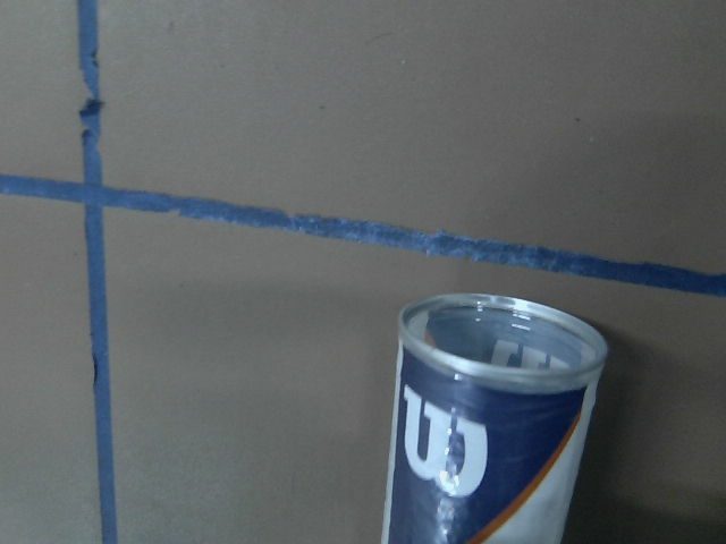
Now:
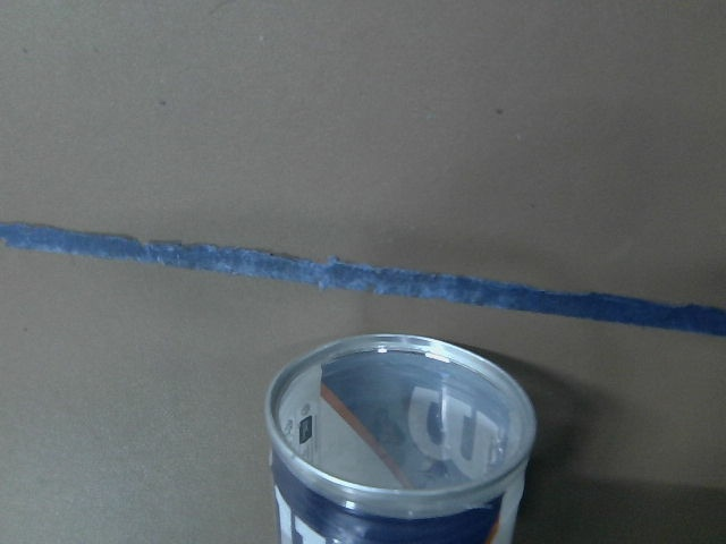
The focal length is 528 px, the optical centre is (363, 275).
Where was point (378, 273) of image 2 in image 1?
[475, 244]
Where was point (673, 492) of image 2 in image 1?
[710, 439]
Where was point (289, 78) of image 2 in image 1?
[420, 92]
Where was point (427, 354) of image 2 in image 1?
[512, 311]
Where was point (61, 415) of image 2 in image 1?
[198, 359]
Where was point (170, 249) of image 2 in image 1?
[311, 221]
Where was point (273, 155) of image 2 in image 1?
[402, 149]
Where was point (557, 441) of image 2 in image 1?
[614, 390]
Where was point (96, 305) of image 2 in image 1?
[244, 265]
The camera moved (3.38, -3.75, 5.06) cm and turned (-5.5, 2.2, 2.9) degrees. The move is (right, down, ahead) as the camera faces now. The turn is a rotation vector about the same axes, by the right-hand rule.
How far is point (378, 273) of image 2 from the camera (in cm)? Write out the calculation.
Same point in image 1: (475, 244)
Lens distortion: small
Corrected for the turn = (475, 244) rotated by (5.5, -2.2, -2.9) degrees = (452, 188)
Disparity in y = 188 - 273 = -85 px
Pixels from centre = 188 - 275 = -87 px
Depth = (focal length × move down - pixels from centre × move ahead) / disparity = (528 × (-3.75) - (-87) × 5.06) / (-85) = (-1980 - (-440.22)) / (-85) = -1539.78 / (-85) = 18.1 cm
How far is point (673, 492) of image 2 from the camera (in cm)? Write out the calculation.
Same point in image 1: (710, 439)
Lens distortion: small
Corrected for the turn = (710, 439) rotated by (5.5, -2.2, -2.9) degrees = (680, 365)
Disparity in y = 365 - 492 = -127 px
Pixels from centre = 365 - 275 = 90 px
Depth = (focal length × move down - pixels from centre × move ahead) / disparity = (528 × (-3.75) - 90 × 5.06) / (-127) = (-1980 - 455.4) / (-127) = -2435.4 / (-127) = 19.2 cm
